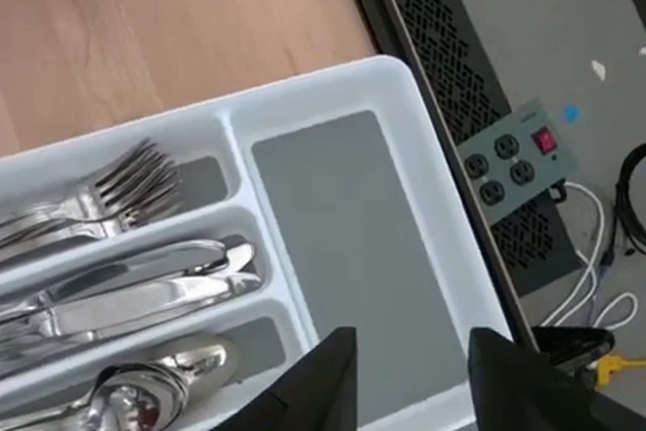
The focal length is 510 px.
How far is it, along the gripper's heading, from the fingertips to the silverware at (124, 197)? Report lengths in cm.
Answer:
~21.1 centimetres
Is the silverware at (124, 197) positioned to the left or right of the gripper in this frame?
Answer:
Left
